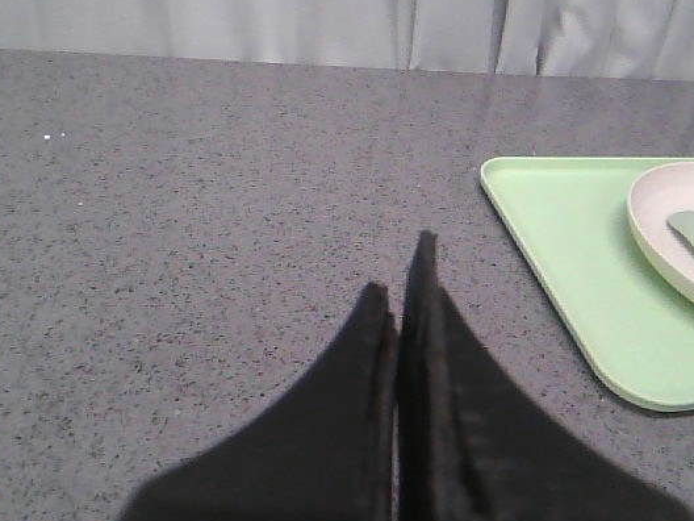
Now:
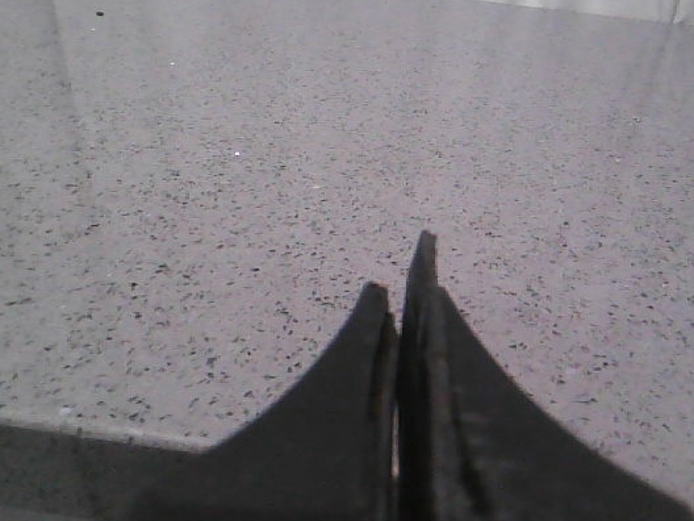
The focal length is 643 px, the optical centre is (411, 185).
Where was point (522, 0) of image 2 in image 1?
[259, 55]
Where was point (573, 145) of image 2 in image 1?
[290, 308]
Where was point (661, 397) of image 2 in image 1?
out of view
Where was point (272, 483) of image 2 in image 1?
on the gripper
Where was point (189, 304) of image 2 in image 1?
out of view
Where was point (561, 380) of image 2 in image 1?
out of view
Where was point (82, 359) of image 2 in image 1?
out of view
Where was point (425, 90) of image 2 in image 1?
[133, 245]
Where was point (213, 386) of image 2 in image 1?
out of view
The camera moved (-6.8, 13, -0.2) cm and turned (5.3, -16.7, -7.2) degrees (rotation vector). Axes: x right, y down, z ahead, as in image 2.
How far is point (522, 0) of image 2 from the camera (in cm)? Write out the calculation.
In image 1: (259, 55)
Lens distortion: small
Corrected for the turn = (259, 55) rotated by (-5.3, 16.7, 7.2) degrees = (463, 113)
Shift in y = 113 − 0 = 113 px
Pixels from centre = 113 − 185 = -72 px
Depth = (focal length × move down − pixels from centre × move ahead) ÷ shift = (643 × 13 − (-72) × (-0.2)) ÷ 113 = (8359 − 14.4) ÷ 113 = 8344.6 ÷ 113 = 73.8 cm
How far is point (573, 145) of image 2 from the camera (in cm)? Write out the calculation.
In image 1: (290, 308)
Lens distortion: small
Corrected for the turn = (290, 308) rotated by (-5.3, 16.7, 7.2) degrees = (460, 364)
Shift in y = 364 − 145 = 219 px
Pixels from centre = 364 − 185 = 179 px
Depth = (focal length × move down − pixels from centre × move ahead) ÷ shift = (643 × 13 − 179 × (-0.2)) ÷ 219 = (8359 − (-35.8)) ÷ 219 = 8394.8 ÷ 219 = 38.3 cm
